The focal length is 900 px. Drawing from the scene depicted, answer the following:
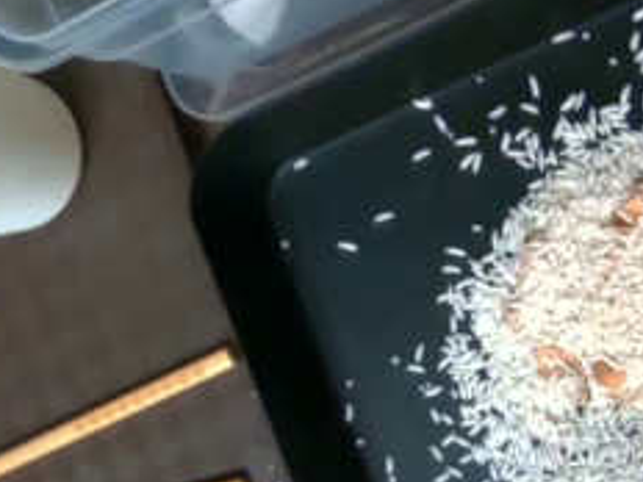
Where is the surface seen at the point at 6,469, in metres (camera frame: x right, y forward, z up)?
(-0.127, 0.360, -0.093)

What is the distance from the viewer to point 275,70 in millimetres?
318

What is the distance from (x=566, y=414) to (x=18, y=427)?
0.216 m

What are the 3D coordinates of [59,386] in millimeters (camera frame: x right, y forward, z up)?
(-102, 352, -57)

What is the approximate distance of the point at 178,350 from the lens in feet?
1.096

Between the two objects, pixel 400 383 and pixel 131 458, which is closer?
pixel 400 383

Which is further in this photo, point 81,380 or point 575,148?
point 81,380

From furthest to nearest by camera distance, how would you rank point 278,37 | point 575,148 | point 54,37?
point 278,37 → point 575,148 → point 54,37

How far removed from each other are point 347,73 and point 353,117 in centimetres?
2.0

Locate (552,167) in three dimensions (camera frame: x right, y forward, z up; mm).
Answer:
(74, 288, 23)

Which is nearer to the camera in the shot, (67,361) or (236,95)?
(236,95)

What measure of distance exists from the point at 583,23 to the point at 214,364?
0.557 feet

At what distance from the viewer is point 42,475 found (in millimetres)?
355

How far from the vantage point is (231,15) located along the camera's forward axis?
0.917 feet

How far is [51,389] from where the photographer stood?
35.4 centimetres

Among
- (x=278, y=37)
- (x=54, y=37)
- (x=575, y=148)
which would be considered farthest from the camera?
(x=278, y=37)

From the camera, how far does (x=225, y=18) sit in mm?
278

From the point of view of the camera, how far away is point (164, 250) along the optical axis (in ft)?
1.104

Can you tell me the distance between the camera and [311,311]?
0.317 metres

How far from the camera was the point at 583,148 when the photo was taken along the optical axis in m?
0.285

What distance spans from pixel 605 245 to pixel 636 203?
1.6cm

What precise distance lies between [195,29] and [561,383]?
0.517ft

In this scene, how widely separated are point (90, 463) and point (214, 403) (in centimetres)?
6.1
